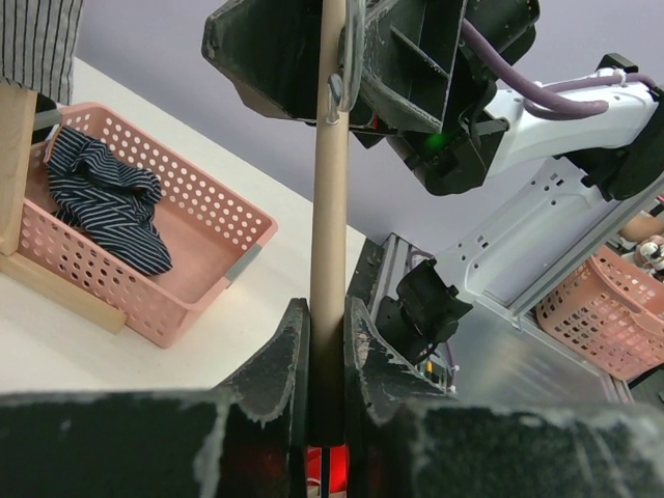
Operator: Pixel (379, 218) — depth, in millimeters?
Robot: approx. 895 mm
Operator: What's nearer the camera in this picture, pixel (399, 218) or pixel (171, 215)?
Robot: pixel (171, 215)
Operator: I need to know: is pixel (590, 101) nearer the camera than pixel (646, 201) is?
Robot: yes
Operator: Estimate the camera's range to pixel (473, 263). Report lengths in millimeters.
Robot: approx. 532 mm
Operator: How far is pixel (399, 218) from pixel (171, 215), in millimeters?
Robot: approx. 444 mm
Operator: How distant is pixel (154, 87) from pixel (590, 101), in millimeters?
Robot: approx. 769 mm
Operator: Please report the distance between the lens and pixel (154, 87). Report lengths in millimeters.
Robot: approx. 867 mm
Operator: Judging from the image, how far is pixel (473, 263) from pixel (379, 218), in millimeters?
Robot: approx. 379 mm
